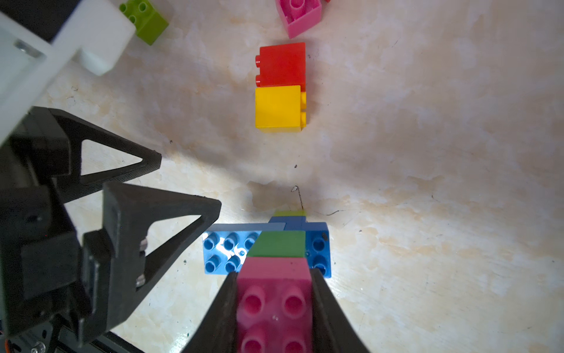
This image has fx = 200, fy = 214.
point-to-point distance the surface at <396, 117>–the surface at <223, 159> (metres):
0.170
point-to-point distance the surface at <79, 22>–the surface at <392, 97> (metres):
0.213
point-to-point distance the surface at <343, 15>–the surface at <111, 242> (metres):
0.233
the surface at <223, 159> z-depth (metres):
0.208
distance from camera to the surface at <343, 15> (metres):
0.183
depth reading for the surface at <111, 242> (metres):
0.086
